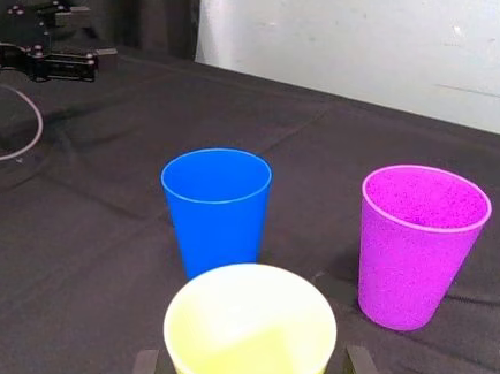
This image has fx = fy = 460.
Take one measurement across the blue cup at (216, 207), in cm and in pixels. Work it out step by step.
Physical size ~ 5.9 cm
Endpoints: (170, 220), (268, 194)
Size in the image = sqrt((268 - 170)**2 + (220 - 194)**2) = 101 px
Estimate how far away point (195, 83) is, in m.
0.643
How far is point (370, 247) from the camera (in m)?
0.245
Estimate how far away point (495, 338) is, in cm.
26.0
